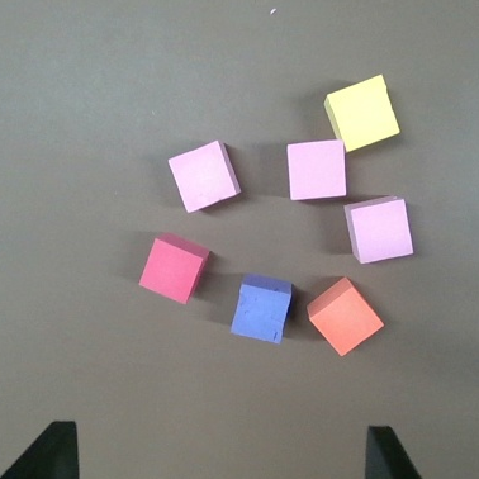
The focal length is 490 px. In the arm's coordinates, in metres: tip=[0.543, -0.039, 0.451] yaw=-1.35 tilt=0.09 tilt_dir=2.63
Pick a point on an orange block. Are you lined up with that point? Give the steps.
Orange block: pixel (341, 314)
Where the gripper would land: (267, 259)
Gap right in the image ≈ 0.086 m
Gap up in the image ≈ -0.056 m
Image right, in the arm's axes = (cos(yaw), sin(yaw)) = (cos(-1.35), sin(-1.35)) = (0.219, -0.976)
Image up, in the arm's axes = (-sin(yaw), cos(yaw)) = (0.976, 0.219)
Move = gap right × image right + gap up × image up = 0.086 × (0.219, -0.976) + (-0.056) × (0.976, 0.219) = (-0.036, -0.096) m
Goal = tip + move = (0.543, -0.039) + (-0.036, -0.096) = (0.507, -0.135) m
Distance to move = √((-0.036)² + (-0.096)²) = 0.103 m
Lined up (within 0.02 m)? 0.103 ≥ 0.02, so no
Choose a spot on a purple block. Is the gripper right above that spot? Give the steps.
Purple block: pixel (378, 222)
Where the gripper would land: (267, 259)
Gap right in the image ≈ 0.125 m
Gap up in the image ≈ 0.049 m
Image right, in the arm's axes = (cos(yaw), sin(yaw)) = (cos(-1.35), sin(-1.35)) = (0.219, -0.976)
Image up, in the arm's axes = (-sin(yaw), cos(yaw)) = (0.976, 0.219)
Move = gap right × image right + gap up × image up = 0.125 × (0.219, -0.976) + 0.049 × (0.976, 0.219) = (0.075, -0.111) m
Goal = tip + move = (0.543, -0.039) + (0.075, -0.111) = (0.618, -0.150) m
Distance to move = √(0.075² + (-0.111)²) = 0.134 m
Lined up (within 0.02 m)? 0.134 ≥ 0.02, so no
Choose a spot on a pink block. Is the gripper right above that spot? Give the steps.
Pink block: pixel (205, 179)
Where the gripper would land: (267, 259)
Gap right in the image ≈ -0.064 m
Gap up in the image ≈ 0.100 m
Image right, in the arm's axes = (cos(yaw), sin(yaw)) = (cos(-1.35), sin(-1.35)) = (0.219, -0.976)
Image up, in the arm's axes = (-sin(yaw), cos(yaw)) = (0.976, 0.219)
Move = gap right × image right + gap up × image up = -0.064 × (0.219, -0.976) + 0.100 × (0.976, 0.219) = (0.084, 0.084) m
Goal = tip + move = (0.543, -0.039) + (0.084, 0.084) = (0.627, 0.045) m
Distance to move = √(0.084² + 0.084²) = 0.119 m
Lined up (within 0.02 m)? 0.119 ≥ 0.02, so no
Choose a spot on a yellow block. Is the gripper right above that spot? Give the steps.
Yellow block: pixel (360, 112)
Where the gripper would land: (267, 259)
Gap right in the image ≈ 0.104 m
Gap up in the image ≈ 0.166 m
Image right, in the arm's axes = (cos(yaw), sin(yaw)) = (cos(-1.35), sin(-1.35)) = (0.219, -0.976)
Image up, in the arm's axes = (-sin(yaw), cos(yaw)) = (0.976, 0.219)
Move = gap right × image right + gap up × image up = 0.104 × (0.219, -0.976) + 0.166 × (0.976, 0.219) = (0.185, -0.065) m
Goal = tip + move = (0.543, -0.039) + (0.185, -0.065) = (0.728, -0.104) m
Distance to move = √(0.185² + (-0.065)²) = 0.196 m
Lined up (within 0.02 m)? 0.196 ≥ 0.02, so no
